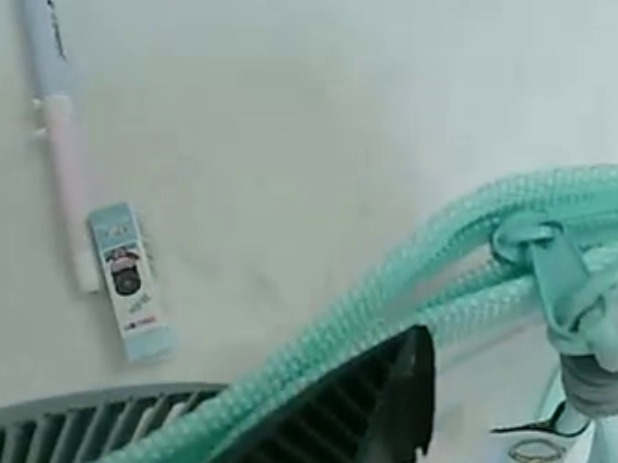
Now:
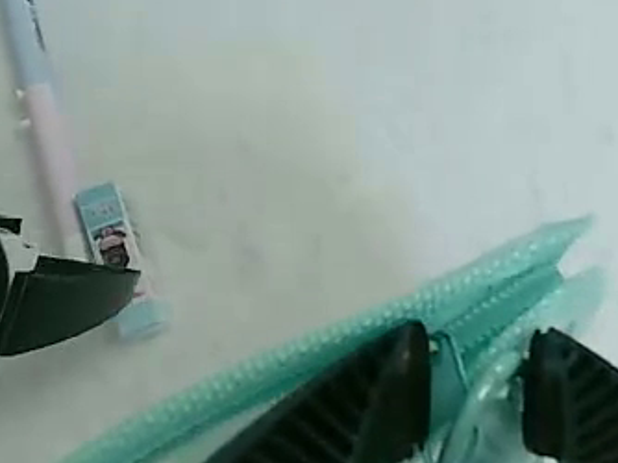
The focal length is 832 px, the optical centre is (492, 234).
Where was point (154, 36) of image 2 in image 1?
[176, 50]
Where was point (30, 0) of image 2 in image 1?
[51, 4]
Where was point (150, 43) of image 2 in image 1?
[172, 58]
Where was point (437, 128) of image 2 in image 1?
[461, 164]
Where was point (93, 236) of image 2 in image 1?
[105, 257]
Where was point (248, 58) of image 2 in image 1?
[272, 79]
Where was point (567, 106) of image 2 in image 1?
[595, 149]
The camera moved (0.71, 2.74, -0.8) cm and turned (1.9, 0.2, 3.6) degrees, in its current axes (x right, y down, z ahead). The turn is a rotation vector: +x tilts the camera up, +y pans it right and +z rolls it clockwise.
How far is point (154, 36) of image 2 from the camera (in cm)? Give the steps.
Same point in image 1: (176, 50)
Lens distortion: small
Corrected for the turn = (176, 50) rotated by (-1.9, -0.2, -3.6) degrees = (165, 99)
Shift in y = 99 − 36 = 63 px
Pixels from centre = 99 − 234 = -135 px
Depth = (focal length × move down − pixels from centre × move ahead) / shift = (832 × 2.74 − (-135) × (-0.8)) / 63 = (2279.68 − 108) / 63 = 2171.68 / 63 = 34.5 cm
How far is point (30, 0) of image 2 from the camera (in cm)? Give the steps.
Same point in image 1: (51, 4)
Lens distortion: small
Corrected for the turn = (51, 4) rotated by (-1.9, -0.2, -3.6) degrees = (38, 61)
Shift in y = 61 − 0 = 61 px
Pixels from centre = 61 − 234 = -173 px
Depth = (focal length × move down − pixels from centre × move ahead) / shift = (832 × 2.74 − (-173) × (-0.8)) / 61 = (2279.68 − 138.4) / 61 = 2141.28 / 61 = 35.1 cm
